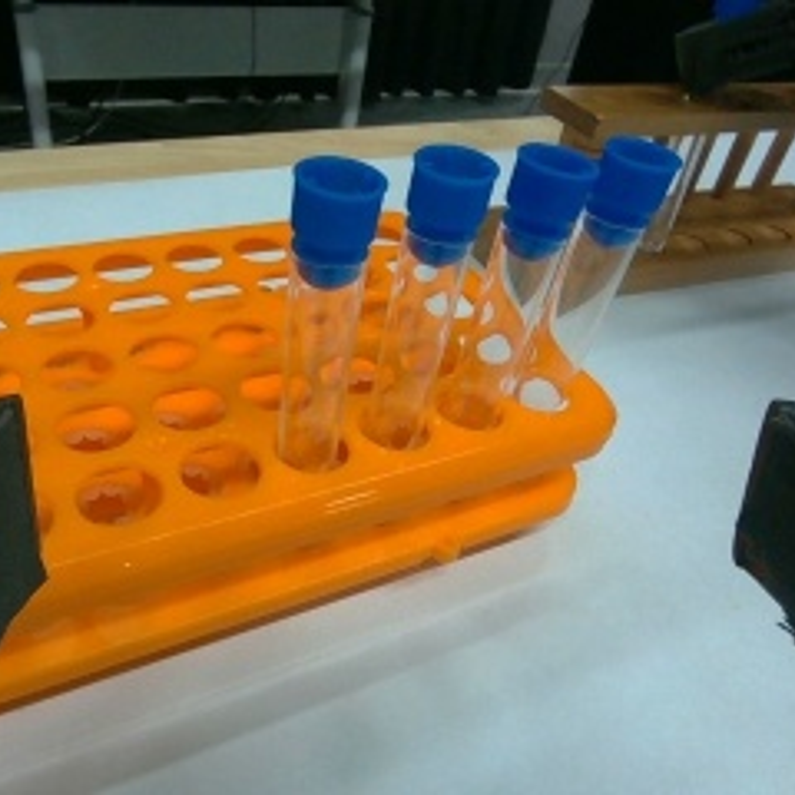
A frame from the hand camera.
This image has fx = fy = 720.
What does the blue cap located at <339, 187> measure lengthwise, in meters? 0.02 m
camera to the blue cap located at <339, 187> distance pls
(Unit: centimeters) 12 cm
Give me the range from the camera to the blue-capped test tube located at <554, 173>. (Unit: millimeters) 138 mm
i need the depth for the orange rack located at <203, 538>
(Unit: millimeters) 149 mm
